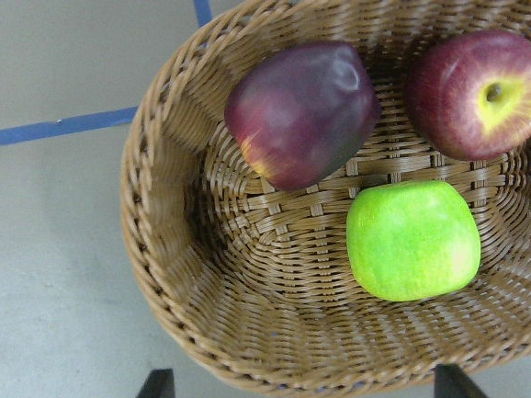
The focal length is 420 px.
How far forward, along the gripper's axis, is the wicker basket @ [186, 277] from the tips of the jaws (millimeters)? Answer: 102 mm
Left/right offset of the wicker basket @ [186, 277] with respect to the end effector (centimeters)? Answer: left 6.4 cm
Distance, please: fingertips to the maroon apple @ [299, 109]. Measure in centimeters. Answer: 13.2 cm
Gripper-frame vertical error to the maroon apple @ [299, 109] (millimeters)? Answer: up 110 mm
